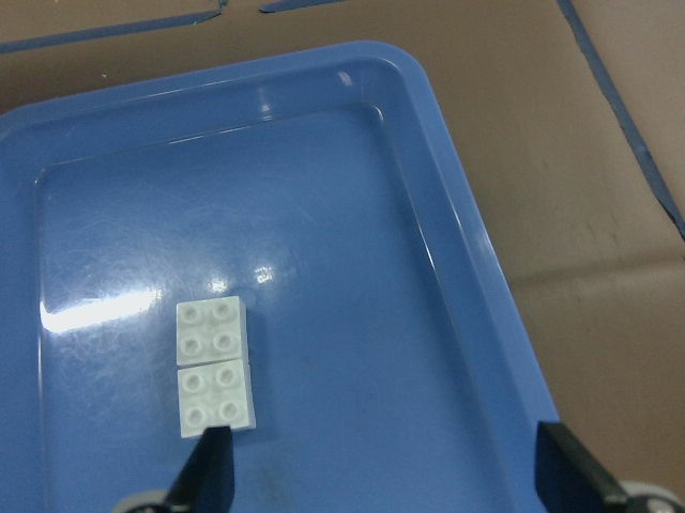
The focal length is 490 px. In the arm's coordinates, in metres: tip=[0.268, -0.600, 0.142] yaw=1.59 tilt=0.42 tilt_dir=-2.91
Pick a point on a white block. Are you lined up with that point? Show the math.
White block: at (215, 390)
Going straight down, the gripper lands at: (390, 430)
Offset right in the picture ≈ -0.092 m
Offset up in the picture ≈ 0.022 m
Picture right, in the arm's axes = (cos(yaw), sin(yaw)) = (cos(1.59), sin(1.59)) = (-0.019, 1.000)
Picture up, in the arm's axes = (-sin(yaw), cos(yaw)) = (-1.000, -0.019)
Move = offset right × picture right + offset up × picture up = -0.092 × (-0.019, 1.000) + 0.022 × (-1.000, -0.019) = (-0.020, -0.092) m
Target = tip + move = (0.268, -0.600) + (-0.020, -0.092) = (0.248, -0.692) m
Length of the move = √((-0.020)² + (-0.092)²) = 0.094 m
Lined up (within 0.02 m)? 0.094 ≥ 0.02, so no
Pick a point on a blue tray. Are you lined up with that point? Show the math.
Blue tray: at (293, 182)
Going straight down, the gripper lands at: (390, 430)
Offset right in the picture ≈ -0.058 m
Offset up in the picture ≈ 0.159 m
Picture right, in the arm's axes = (cos(yaw), sin(yaw)) = (cos(1.59), sin(1.59)) = (-0.019, 1.000)
Picture up, in the arm's axes = (-sin(yaw), cos(yaw)) = (-1.000, -0.019)
Move = offset right × picture right + offset up × picture up = -0.058 × (-0.019, 1.000) + 0.159 × (-1.000, -0.019) = (-0.158, -0.061) m
Target = tip + move = (0.268, -0.600) + (-0.158, -0.061) = (0.110, -0.661) m
Length of the move = √((-0.158)² + (-0.061)²) = 0.169 m
Lined up (within 0.02 m)? 0.169 ≥ 0.02, so no
